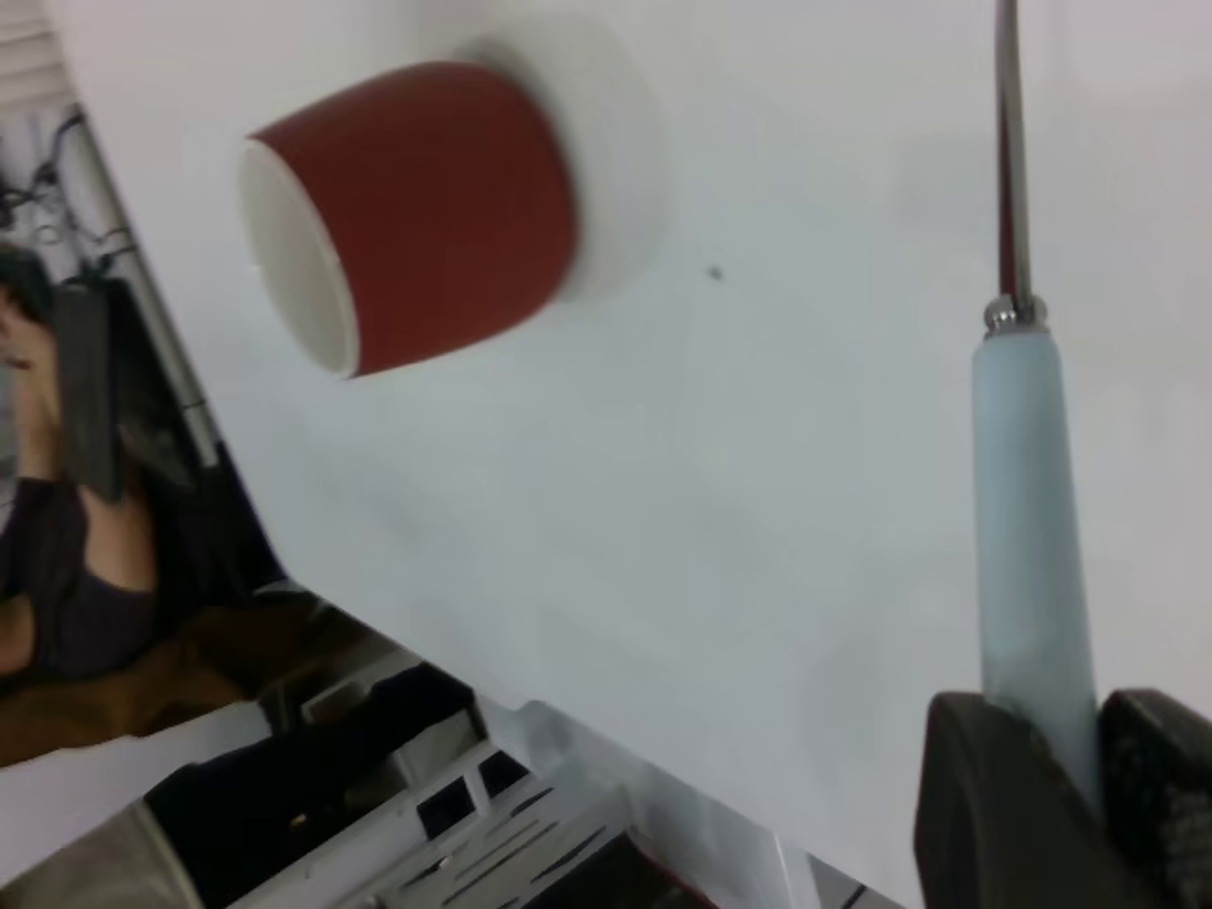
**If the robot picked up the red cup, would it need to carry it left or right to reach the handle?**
right

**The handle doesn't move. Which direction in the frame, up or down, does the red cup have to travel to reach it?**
down

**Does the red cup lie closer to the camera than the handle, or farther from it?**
farther

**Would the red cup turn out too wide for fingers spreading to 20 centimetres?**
no

